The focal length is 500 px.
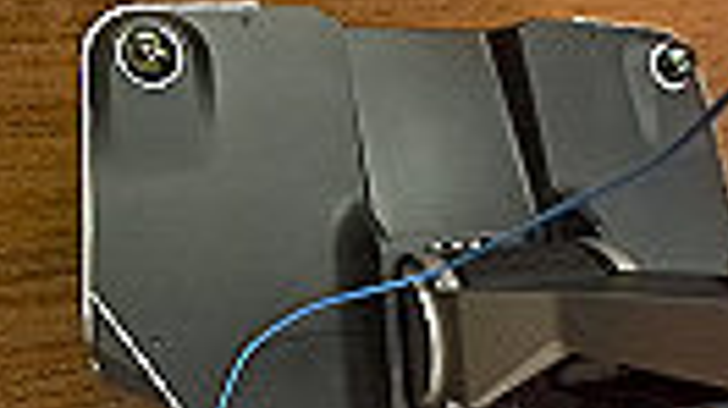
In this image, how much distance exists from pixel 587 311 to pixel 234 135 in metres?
0.306

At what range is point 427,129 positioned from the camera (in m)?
0.527

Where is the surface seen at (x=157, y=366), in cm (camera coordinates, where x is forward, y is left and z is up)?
(36.8, 15.7, -12.4)

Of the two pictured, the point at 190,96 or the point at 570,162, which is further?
the point at 570,162

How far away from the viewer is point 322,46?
1.553ft

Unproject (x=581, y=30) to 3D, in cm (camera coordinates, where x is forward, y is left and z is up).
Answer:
(58.1, -24.3, 19.4)

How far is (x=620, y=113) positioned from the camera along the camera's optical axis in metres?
0.570

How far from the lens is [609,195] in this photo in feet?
1.761

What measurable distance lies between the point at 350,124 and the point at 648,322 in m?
0.299

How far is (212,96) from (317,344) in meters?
0.230

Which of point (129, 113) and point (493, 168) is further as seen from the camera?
point (493, 168)

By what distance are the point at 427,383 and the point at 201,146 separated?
0.263 metres

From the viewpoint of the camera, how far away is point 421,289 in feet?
1.171

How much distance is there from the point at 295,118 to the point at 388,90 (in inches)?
4.89

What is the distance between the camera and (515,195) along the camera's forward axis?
53.4cm

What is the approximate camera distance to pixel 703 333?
0.216 metres

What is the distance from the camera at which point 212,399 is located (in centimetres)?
37.1

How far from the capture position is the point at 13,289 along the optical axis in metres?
0.616

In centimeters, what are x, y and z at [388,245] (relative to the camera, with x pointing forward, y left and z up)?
(38.7, -1.9, -3.2)

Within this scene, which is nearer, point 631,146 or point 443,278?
point 443,278

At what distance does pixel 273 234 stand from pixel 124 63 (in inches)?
7.34
